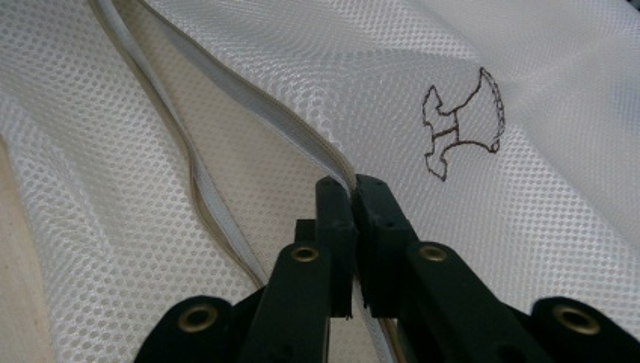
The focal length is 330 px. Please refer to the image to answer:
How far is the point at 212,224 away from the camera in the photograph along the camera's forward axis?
6.03 inches

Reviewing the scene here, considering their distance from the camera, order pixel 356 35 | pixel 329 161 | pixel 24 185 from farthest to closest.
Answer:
pixel 356 35
pixel 24 185
pixel 329 161

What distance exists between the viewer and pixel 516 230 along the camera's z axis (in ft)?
0.60

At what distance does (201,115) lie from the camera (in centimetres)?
17.3

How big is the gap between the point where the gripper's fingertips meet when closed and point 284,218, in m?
0.05

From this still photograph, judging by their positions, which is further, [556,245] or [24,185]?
[556,245]

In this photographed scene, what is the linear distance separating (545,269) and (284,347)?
18.2cm

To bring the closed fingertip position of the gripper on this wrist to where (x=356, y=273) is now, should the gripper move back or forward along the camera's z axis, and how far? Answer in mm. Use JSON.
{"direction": "back", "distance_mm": 23}

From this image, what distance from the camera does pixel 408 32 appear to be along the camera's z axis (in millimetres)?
217

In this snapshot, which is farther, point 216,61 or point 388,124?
point 388,124

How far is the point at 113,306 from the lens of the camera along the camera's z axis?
0.433ft

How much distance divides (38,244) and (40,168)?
3.3cm

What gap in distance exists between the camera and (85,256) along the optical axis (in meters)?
0.14

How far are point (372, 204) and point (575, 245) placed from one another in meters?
0.16

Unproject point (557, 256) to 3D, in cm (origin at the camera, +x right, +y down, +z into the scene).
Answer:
(13.1, 4.1, 17.9)

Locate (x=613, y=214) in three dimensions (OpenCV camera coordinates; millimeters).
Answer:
(184, 21, 204)

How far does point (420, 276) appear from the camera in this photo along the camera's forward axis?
6.5cm

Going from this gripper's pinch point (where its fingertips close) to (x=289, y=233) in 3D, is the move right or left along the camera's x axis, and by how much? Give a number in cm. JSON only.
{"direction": "left", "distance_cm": 2.3}

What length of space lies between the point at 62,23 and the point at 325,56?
13.7 cm

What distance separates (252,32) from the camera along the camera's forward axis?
19.4 cm

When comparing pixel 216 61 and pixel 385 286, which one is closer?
pixel 385 286

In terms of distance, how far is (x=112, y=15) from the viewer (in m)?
0.17

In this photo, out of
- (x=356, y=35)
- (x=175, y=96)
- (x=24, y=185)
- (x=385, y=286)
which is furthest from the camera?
(x=356, y=35)

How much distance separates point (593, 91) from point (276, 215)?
25.6cm

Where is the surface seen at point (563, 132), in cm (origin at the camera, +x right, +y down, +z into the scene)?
(16.7, -3.3, 22.3)

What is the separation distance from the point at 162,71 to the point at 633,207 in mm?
299

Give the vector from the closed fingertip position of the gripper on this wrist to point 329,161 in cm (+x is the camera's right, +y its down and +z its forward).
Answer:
(-0.5, -1.4, 1.0)
